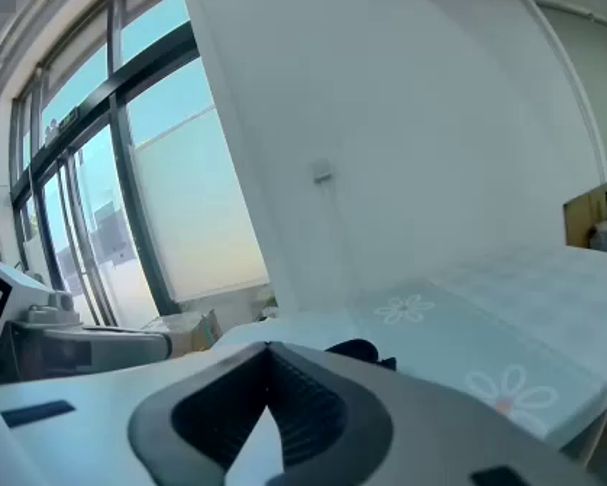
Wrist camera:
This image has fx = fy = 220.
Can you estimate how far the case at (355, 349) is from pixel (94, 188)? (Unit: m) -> 2.178 metres.
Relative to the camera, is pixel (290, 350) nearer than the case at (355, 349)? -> Yes.
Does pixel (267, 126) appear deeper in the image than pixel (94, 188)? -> No.
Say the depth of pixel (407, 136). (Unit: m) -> 0.878 metres.
